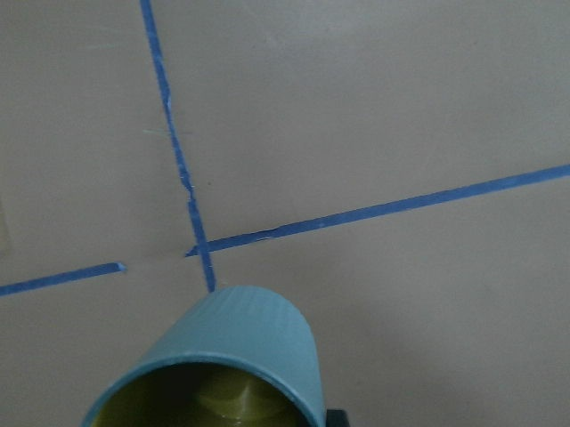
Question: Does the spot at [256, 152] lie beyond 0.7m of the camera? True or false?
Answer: False.

